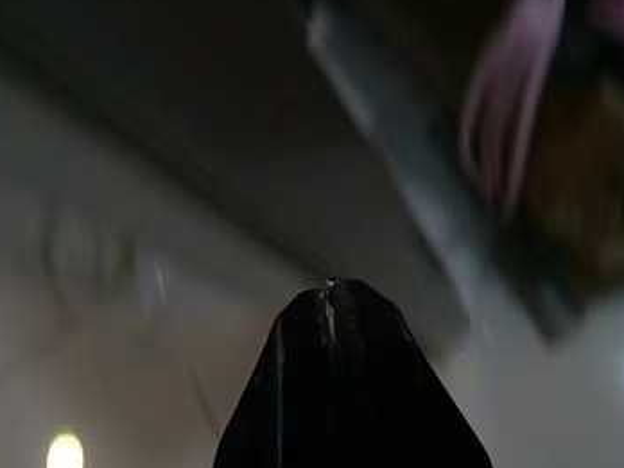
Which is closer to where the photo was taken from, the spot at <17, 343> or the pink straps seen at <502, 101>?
pink straps seen at <502, 101>
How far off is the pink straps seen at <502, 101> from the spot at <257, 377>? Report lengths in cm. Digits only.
40.4
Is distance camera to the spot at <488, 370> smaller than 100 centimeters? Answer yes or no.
yes
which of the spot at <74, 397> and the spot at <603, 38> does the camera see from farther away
spot at <74, 397>
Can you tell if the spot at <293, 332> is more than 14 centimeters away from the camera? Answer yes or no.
no
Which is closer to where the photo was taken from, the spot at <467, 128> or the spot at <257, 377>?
spot at <257, 377>
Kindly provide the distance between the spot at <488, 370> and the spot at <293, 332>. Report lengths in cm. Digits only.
68.7
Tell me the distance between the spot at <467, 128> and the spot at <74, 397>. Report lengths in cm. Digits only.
61.3
